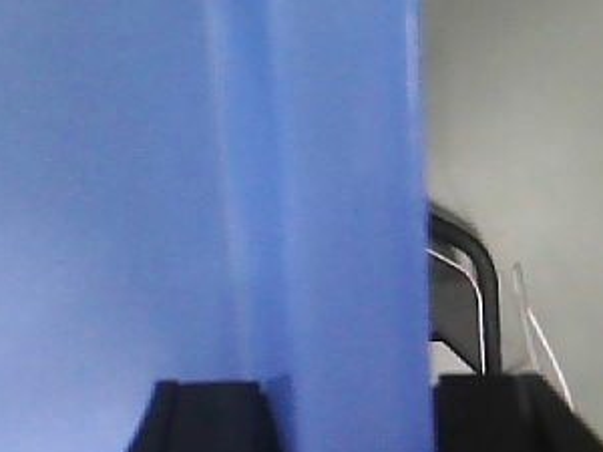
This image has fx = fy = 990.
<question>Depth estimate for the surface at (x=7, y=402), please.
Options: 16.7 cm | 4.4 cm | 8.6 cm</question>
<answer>16.7 cm</answer>
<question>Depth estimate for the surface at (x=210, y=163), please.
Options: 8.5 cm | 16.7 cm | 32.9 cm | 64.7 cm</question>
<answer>16.7 cm</answer>
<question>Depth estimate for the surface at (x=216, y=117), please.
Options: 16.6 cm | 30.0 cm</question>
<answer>16.6 cm</answer>
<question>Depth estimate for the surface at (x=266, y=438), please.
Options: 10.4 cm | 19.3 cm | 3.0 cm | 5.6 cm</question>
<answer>10.4 cm</answer>
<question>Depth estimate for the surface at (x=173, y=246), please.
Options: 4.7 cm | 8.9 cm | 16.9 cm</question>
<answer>16.9 cm</answer>
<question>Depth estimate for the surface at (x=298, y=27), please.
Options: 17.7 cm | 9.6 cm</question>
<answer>9.6 cm</answer>
